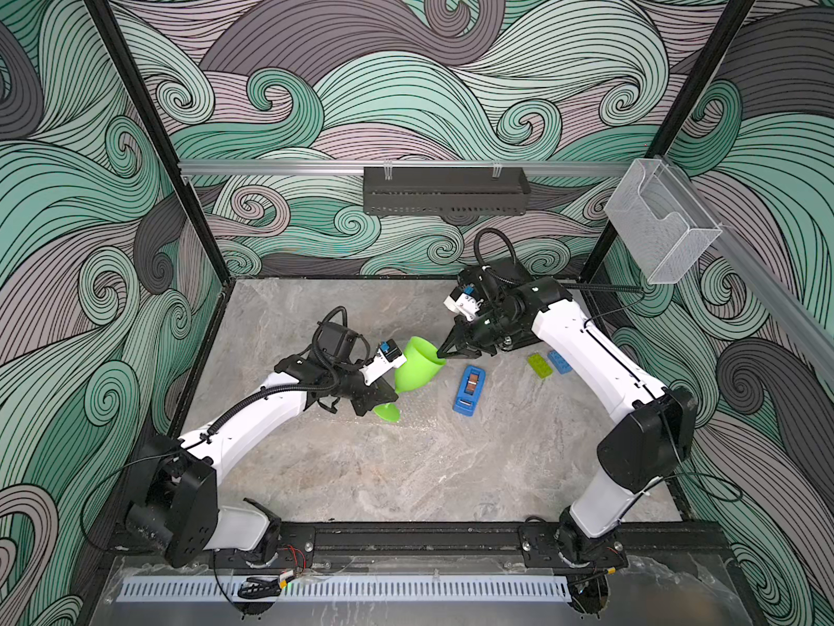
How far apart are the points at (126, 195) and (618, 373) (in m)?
0.976
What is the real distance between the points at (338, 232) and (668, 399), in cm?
92.5
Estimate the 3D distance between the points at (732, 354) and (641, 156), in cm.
52.6
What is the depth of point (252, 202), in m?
1.072
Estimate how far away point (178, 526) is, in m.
0.409
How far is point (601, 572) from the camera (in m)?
0.720
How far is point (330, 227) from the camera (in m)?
1.148
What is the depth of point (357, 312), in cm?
114.9
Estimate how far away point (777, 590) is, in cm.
66.2
